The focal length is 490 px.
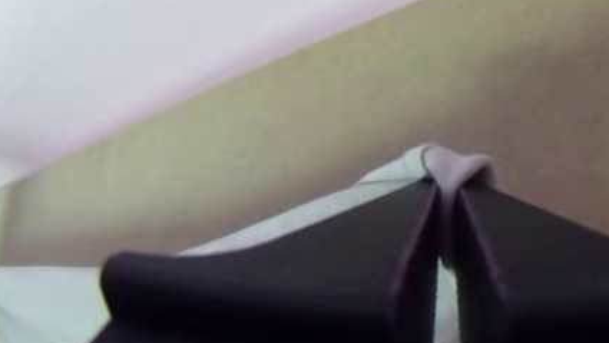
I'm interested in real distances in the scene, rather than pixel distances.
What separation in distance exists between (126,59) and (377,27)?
6.61 inches

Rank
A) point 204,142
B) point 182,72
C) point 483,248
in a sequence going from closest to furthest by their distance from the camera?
point 483,248 → point 204,142 → point 182,72

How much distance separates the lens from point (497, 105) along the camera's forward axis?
0.145m

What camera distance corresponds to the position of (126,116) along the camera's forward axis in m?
0.322

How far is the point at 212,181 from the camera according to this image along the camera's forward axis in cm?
23.2

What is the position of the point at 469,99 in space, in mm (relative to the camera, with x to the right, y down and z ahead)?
(53, -23, 152)

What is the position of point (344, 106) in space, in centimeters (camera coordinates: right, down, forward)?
(1.5, -2.5, 18.8)

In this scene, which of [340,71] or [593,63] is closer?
[593,63]

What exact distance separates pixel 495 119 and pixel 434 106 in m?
0.023

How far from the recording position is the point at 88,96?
32.8 cm

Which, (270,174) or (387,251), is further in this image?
(270,174)

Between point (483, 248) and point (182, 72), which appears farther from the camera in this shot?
point (182, 72)

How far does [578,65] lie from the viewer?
129 mm

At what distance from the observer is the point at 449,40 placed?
162 mm

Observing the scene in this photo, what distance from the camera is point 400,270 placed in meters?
0.055

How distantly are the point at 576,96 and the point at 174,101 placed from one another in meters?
0.227

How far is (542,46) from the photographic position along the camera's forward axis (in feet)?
0.452

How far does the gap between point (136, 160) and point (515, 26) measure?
0.228 meters

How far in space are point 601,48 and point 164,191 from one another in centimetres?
21.9

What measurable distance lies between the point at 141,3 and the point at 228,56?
0.178 ft

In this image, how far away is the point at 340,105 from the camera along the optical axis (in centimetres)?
18.9

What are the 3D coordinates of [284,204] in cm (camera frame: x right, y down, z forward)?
(-0.8, 1.3, 19.7)

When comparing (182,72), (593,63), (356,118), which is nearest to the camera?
(593,63)
